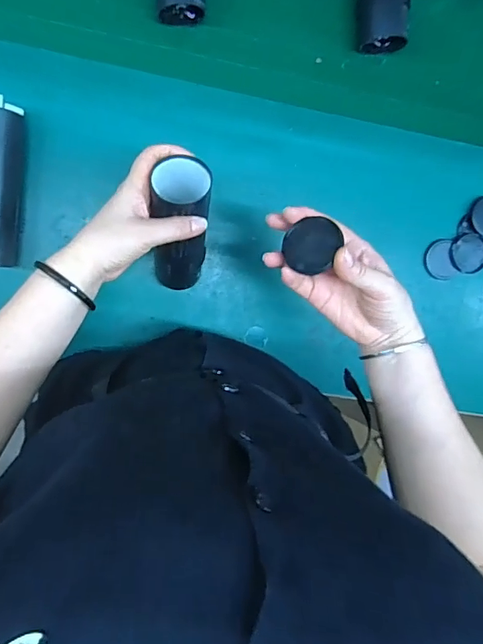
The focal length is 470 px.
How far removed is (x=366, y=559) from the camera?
209 millimetres

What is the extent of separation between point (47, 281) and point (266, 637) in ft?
0.908

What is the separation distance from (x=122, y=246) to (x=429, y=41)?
2.655 feet

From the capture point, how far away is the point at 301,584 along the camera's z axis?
0.194 m

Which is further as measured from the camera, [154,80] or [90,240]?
[154,80]

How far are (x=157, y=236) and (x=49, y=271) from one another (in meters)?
0.091

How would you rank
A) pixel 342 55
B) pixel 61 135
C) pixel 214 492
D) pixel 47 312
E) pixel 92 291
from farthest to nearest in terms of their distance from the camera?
pixel 342 55
pixel 61 135
pixel 92 291
pixel 47 312
pixel 214 492

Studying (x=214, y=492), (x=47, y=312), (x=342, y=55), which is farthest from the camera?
(x=342, y=55)

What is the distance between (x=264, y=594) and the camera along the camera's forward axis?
184 millimetres

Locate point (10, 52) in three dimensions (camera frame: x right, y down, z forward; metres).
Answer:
(-0.259, -0.302, 0.486)

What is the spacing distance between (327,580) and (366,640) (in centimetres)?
2.2

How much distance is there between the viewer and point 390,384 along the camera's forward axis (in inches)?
16.36

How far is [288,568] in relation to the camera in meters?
0.196

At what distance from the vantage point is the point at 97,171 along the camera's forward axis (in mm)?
511

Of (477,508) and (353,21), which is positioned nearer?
(477,508)

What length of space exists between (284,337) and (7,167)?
369mm

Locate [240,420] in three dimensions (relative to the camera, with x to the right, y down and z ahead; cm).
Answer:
(-0.1, 5.7, 28.6)

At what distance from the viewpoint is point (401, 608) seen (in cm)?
20.1

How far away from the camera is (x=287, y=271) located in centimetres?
39.5

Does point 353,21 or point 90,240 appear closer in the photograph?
point 90,240

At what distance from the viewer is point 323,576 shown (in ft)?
0.652

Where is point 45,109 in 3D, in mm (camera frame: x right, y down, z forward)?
(-220, -239, 494)

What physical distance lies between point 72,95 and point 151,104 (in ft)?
0.294
